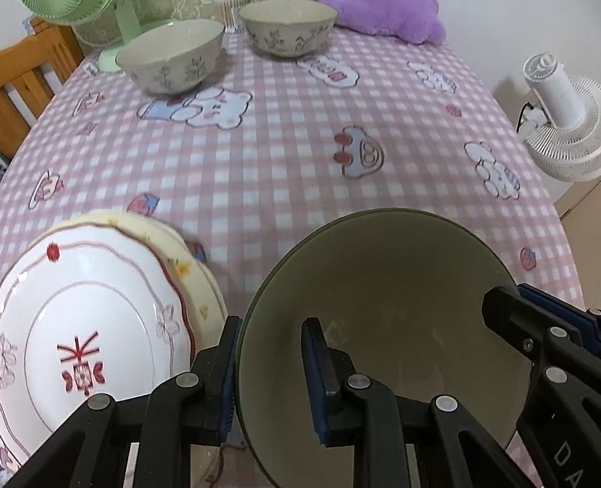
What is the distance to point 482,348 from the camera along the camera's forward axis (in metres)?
0.12

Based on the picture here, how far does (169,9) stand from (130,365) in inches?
23.74

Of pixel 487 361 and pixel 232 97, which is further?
pixel 232 97

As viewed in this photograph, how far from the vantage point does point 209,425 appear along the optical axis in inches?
2.44

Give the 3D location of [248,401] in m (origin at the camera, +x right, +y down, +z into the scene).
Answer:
(-0.016, 0.052, 0.085)

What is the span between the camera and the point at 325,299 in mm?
122

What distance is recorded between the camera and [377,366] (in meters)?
0.13

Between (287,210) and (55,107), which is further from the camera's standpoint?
(55,107)

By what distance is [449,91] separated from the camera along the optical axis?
1.087ft

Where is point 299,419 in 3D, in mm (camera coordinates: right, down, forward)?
(1, 70, 103)

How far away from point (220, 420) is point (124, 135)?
12.31 inches

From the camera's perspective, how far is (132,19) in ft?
1.04

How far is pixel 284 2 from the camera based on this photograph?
31.3cm

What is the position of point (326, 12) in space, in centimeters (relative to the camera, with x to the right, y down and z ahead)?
(4.4, -30.8, 30.2)

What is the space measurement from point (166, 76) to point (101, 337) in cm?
24.8

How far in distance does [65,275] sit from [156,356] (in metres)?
0.09

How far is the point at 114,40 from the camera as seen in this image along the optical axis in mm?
365

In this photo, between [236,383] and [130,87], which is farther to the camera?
[130,87]

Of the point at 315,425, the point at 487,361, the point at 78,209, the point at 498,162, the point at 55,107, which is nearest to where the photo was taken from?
the point at 315,425

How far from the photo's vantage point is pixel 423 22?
1.173 ft

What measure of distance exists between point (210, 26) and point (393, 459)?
39.6 centimetres

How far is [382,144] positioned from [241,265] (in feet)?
0.58

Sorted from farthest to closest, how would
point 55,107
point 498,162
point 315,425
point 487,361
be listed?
point 55,107 > point 498,162 > point 487,361 > point 315,425
